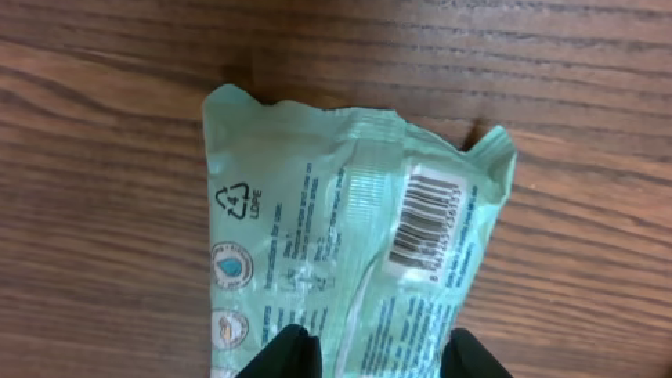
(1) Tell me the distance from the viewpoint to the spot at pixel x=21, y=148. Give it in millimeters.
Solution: About 135 mm.
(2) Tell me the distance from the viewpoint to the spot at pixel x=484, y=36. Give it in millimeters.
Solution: About 115 mm.
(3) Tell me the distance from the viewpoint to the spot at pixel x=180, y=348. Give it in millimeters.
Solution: About 160 mm.
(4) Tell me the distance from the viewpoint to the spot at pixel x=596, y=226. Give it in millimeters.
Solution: About 134 mm.
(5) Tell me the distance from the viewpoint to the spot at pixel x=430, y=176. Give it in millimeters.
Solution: About 112 mm.
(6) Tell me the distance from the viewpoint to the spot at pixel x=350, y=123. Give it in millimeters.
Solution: About 119 mm.
